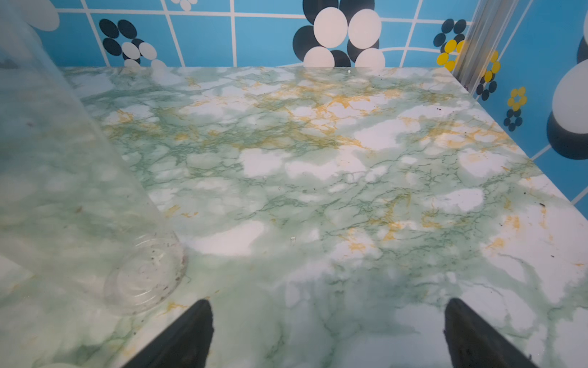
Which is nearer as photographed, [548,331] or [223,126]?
[548,331]

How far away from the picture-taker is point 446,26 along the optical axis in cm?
37.6

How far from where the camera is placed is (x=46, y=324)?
0.566ft

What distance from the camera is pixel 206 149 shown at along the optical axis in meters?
0.277

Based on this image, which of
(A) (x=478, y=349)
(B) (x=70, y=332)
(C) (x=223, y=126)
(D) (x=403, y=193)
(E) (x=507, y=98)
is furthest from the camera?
(E) (x=507, y=98)

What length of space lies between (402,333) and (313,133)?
20.8cm

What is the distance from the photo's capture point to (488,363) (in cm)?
6.6

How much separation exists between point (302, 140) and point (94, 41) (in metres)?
0.395

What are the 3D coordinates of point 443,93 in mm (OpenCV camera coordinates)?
(238, -135, 353)

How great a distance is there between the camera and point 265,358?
15.1cm

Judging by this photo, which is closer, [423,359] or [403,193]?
[423,359]

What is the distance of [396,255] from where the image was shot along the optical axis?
0.610 feet

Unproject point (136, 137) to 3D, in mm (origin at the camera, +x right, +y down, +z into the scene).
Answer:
(-174, -50, 293)

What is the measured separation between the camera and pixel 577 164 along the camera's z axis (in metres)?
0.250

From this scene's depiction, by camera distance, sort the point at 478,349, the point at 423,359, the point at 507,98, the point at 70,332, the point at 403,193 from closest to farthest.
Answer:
the point at 478,349 → the point at 423,359 → the point at 70,332 → the point at 403,193 → the point at 507,98

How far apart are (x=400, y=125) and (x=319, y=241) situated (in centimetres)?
19.3

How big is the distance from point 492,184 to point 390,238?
0.448ft

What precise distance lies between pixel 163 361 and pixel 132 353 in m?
0.112

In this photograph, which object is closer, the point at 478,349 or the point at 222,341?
the point at 478,349

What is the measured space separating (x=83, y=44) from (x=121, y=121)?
0.734 feet

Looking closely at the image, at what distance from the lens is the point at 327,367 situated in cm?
14.5

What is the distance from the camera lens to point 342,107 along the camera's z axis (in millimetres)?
328

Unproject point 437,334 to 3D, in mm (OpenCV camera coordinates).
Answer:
(94, 92, 150)
